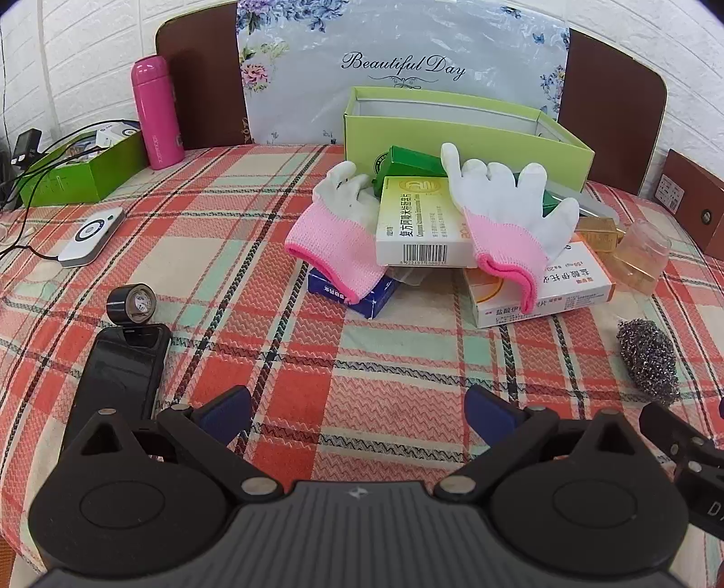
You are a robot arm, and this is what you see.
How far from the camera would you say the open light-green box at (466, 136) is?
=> Looks like 292 millimetres.
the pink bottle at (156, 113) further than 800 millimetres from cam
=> no
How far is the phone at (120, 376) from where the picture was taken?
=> It's about 182 millimetres away.
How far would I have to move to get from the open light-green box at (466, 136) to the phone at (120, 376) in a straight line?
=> I'd say 361 millimetres.
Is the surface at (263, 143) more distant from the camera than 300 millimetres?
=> yes
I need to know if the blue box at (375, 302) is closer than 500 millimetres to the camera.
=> yes
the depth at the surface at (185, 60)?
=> The surface at (185, 60) sits about 386 millimetres away.
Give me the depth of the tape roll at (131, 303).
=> Somewhere near 206 millimetres.
